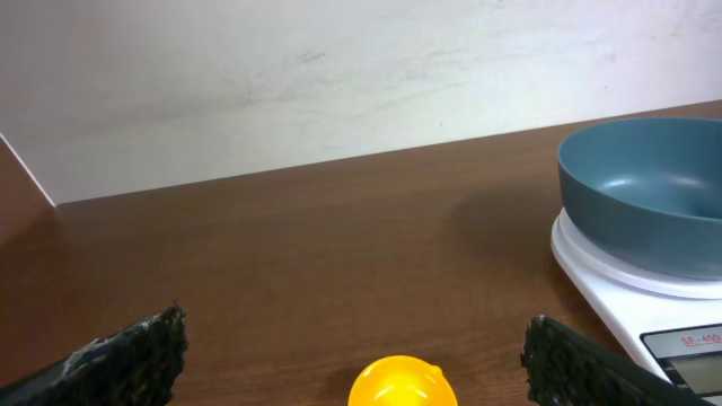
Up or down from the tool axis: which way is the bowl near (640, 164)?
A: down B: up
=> A
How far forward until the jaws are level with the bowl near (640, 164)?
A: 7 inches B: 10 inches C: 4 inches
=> B
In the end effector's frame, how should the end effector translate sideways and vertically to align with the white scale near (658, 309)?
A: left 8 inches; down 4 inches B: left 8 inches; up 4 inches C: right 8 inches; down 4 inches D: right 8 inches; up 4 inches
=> C
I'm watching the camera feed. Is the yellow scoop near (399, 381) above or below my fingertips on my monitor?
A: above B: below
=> B
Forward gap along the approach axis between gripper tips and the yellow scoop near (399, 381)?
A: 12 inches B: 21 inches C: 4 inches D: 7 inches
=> C
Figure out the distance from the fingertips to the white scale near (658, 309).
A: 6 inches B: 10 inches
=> B
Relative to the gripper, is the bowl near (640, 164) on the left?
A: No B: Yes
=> A
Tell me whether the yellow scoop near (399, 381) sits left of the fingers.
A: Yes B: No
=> B
